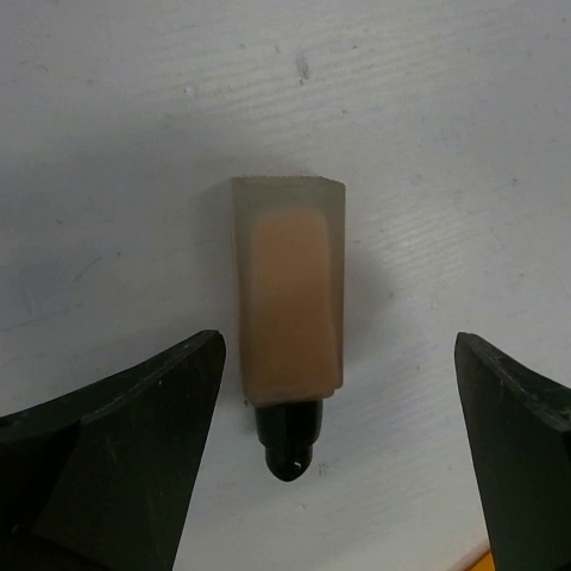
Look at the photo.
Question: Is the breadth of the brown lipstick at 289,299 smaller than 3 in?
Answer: Yes.

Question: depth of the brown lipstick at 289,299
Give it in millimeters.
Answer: Roughly 137 mm.

